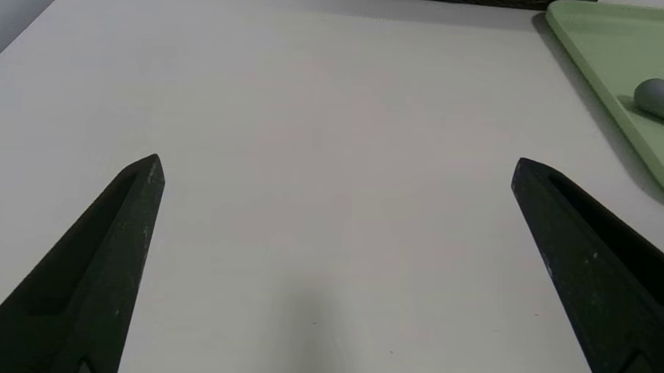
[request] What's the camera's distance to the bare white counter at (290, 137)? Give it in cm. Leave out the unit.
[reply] 28.1
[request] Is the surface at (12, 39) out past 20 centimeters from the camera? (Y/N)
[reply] Y.
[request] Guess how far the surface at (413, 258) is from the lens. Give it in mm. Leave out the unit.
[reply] 225
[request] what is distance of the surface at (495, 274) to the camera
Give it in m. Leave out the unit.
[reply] 0.225
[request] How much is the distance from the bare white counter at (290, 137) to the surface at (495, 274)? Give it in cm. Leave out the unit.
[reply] 13.5
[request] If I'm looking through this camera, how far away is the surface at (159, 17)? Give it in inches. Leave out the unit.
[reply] 14.6
